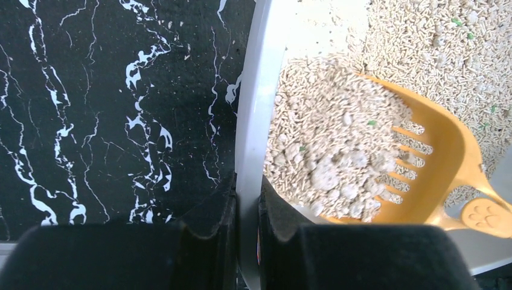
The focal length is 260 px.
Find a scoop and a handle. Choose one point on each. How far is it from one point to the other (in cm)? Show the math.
Scoop: pixel (452, 170), depth ≈ 17.3 cm
Handle: pixel (486, 217), depth ≈ 16.3 cm
Difference across the image ≈ 3.2 cm
Depth difference = 17.3 - 16.3 = 1.0 cm
Straight-line distance = √(difference across the image² + depth difference²) = √(3.2² + 1.0²) = 3.4 cm
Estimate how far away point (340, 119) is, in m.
0.201
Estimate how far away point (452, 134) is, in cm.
17.6
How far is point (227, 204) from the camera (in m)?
0.096
